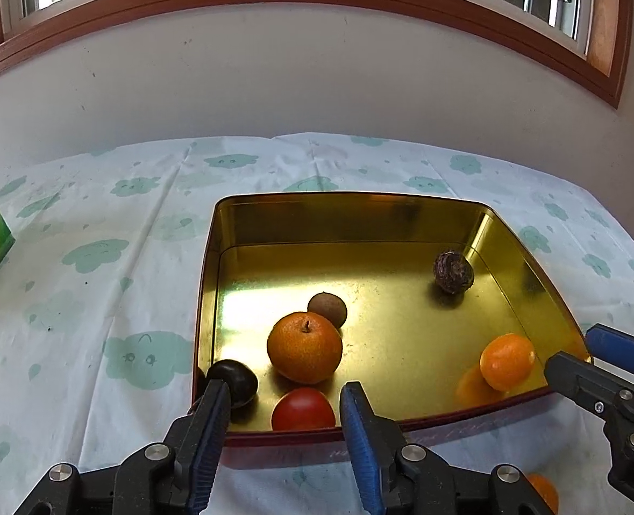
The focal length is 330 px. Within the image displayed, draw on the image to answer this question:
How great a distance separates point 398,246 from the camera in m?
0.289

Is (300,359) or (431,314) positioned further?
(431,314)

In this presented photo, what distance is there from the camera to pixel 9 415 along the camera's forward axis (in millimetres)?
128

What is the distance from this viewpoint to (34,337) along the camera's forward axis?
0.178 metres

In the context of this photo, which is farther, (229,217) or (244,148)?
(244,148)

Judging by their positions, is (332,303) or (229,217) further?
(229,217)

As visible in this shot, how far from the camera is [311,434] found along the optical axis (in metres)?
0.113

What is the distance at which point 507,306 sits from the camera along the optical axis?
0.812ft

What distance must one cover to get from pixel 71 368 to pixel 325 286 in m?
0.192

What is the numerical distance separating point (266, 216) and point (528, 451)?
0.829ft

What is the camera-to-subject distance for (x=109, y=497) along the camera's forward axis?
50mm

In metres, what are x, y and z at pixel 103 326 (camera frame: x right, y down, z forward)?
(-0.151, 0.045, 0.196)

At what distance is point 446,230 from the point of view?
0.946ft

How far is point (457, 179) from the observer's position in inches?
16.80

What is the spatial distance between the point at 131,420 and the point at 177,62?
22.66 inches

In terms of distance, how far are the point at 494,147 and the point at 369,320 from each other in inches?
24.04

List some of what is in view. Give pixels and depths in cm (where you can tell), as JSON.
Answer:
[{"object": "gold tin tray", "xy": [389, 203], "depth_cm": 26.4}, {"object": "small brown fruit", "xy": [327, 309], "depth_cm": 20.0}, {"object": "wrinkled dark fruit", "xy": [454, 271], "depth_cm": 24.2}, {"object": "dark plum", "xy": [234, 380]}, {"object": "red tomato", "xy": [303, 410], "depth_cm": 14.4}]

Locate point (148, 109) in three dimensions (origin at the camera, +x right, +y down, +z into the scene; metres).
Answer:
(-0.306, -0.294, 0.526)
